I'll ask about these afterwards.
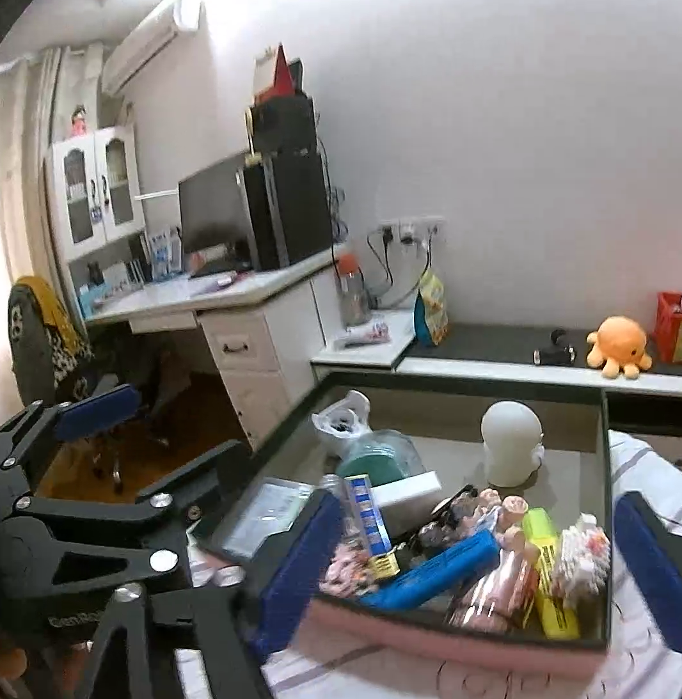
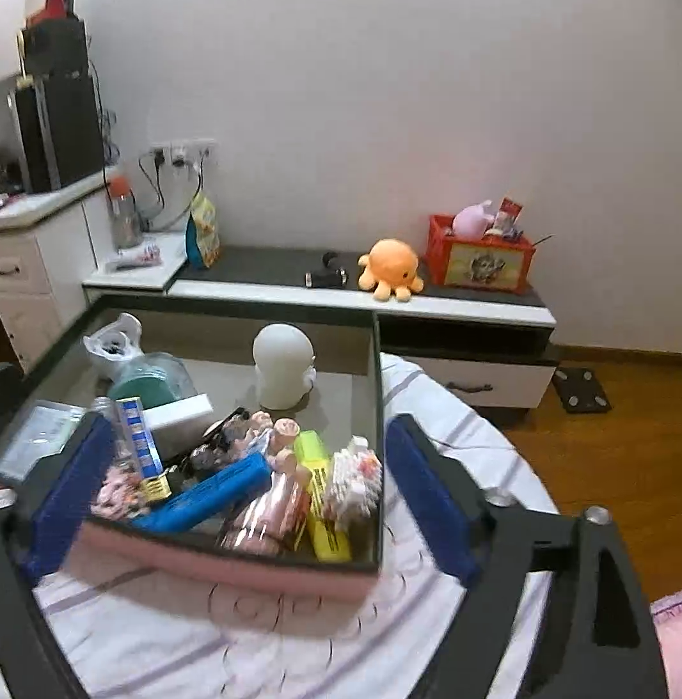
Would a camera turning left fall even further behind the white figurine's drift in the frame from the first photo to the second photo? No.
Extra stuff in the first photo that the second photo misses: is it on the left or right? Left.
